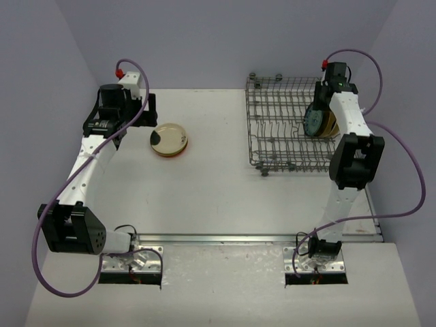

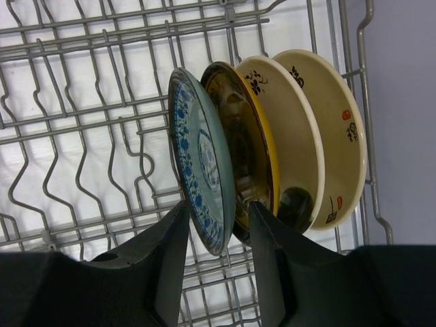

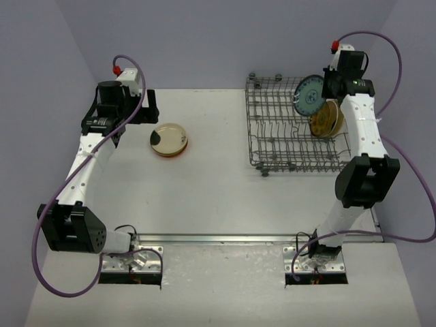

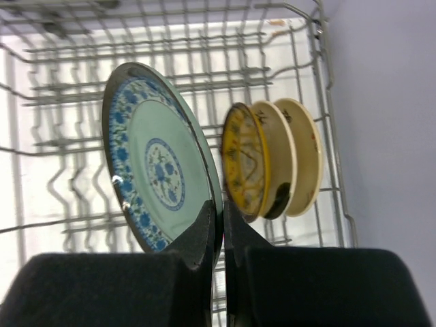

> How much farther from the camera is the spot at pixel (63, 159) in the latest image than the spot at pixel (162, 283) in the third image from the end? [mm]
313 millimeters
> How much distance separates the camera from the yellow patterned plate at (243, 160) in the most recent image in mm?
368 millimeters
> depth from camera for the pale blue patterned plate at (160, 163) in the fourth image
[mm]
197 millimeters
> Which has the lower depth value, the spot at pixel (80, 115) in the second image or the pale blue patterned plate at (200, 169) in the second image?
the pale blue patterned plate at (200, 169) in the second image
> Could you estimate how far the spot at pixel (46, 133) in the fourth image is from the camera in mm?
393 millimeters
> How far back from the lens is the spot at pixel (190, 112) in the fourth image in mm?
136 millimeters
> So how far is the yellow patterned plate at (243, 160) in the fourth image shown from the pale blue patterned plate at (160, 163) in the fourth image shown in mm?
187 millimeters
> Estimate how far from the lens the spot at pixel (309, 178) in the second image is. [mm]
173 millimeters
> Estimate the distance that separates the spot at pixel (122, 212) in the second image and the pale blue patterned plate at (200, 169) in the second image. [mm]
124 millimeters
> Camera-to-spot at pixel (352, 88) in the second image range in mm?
296 millimeters
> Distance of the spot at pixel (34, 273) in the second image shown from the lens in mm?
33 millimeters
